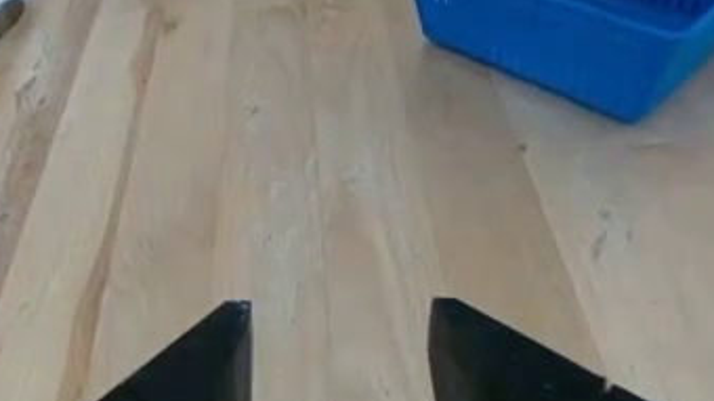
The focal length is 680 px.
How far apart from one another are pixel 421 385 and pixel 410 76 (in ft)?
0.60

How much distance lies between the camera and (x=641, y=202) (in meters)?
0.30

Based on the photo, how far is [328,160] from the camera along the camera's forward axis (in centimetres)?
32.5

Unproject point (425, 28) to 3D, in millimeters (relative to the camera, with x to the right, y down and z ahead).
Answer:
(35, -93, 375)

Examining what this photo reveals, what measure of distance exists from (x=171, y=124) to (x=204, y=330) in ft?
0.92

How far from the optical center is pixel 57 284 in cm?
27.9

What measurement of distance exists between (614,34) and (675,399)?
0.485ft

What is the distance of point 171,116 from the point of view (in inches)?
14.11

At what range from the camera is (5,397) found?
0.786ft

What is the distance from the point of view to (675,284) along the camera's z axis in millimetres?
265

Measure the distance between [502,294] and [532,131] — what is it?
0.10 m

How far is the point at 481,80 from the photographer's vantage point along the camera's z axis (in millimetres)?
363

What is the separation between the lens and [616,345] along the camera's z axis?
248mm

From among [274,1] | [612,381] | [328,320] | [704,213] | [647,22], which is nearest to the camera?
[612,381]

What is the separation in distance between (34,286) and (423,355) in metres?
0.17

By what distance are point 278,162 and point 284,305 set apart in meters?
0.09

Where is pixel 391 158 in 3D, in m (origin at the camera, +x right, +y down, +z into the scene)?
(0.015, -0.020, 0.324)

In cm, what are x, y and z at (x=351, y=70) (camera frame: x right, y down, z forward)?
(-0.5, -7.2, 37.8)

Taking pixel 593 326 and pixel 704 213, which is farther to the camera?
pixel 704 213

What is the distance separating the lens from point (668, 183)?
11.93 inches

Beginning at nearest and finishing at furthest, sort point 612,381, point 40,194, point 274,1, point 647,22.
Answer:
point 612,381 < point 40,194 < point 647,22 < point 274,1

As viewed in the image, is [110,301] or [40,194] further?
[40,194]

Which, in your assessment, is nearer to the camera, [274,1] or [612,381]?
[612,381]
